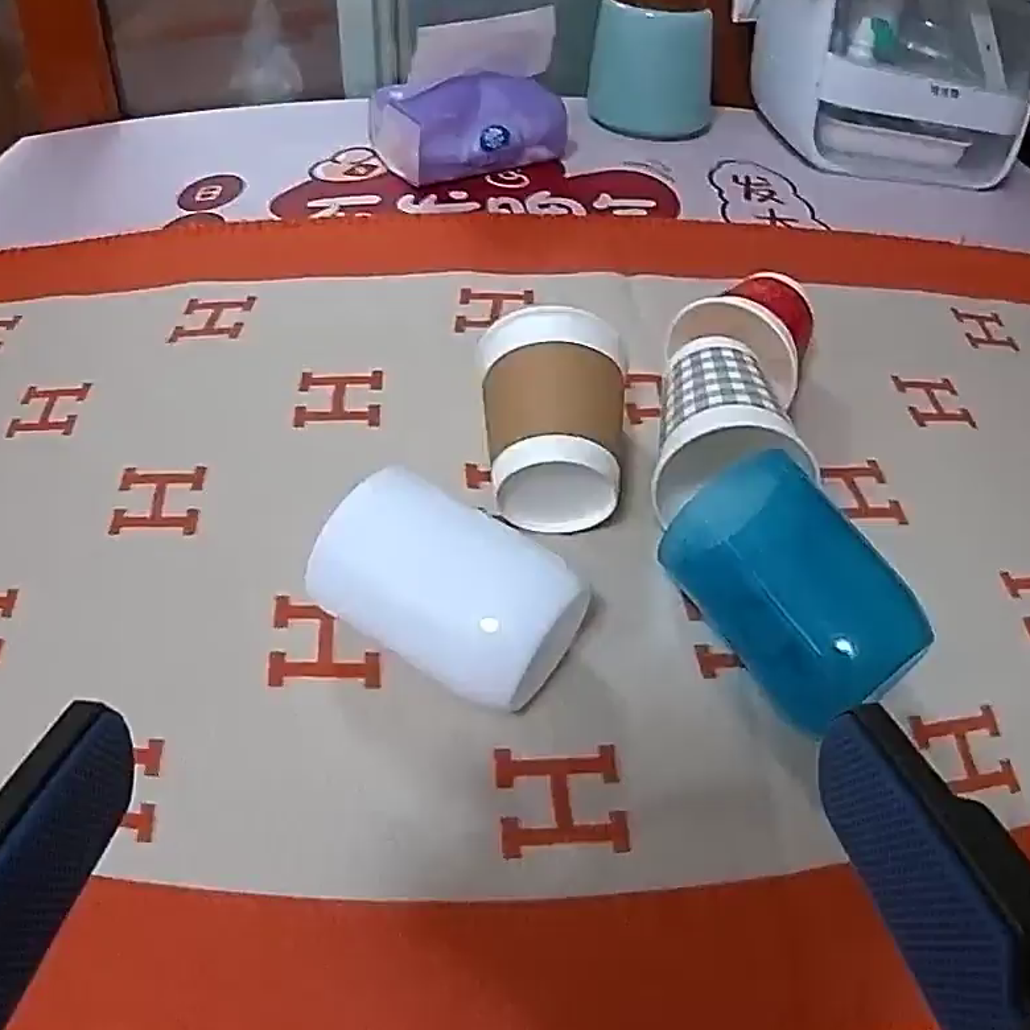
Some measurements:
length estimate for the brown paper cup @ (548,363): 0.102 m
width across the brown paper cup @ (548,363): 0.059 m
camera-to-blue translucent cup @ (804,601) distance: 0.279 m
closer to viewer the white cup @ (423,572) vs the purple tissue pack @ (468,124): the white cup
